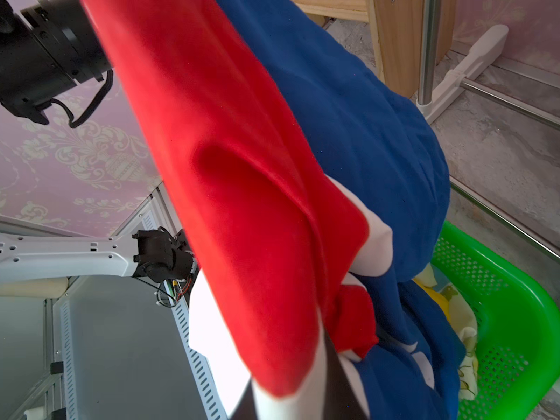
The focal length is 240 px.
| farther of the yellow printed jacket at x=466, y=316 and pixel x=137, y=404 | pixel x=137, y=404 |
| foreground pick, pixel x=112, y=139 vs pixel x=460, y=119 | pixel x=460, y=119 |
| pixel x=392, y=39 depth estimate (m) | 0.354 |
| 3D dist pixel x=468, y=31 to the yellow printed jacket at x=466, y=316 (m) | 0.522 |
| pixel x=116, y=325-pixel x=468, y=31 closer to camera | pixel x=468, y=31 |
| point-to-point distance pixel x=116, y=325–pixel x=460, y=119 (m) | 0.928 |
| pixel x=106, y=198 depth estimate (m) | 0.728 |
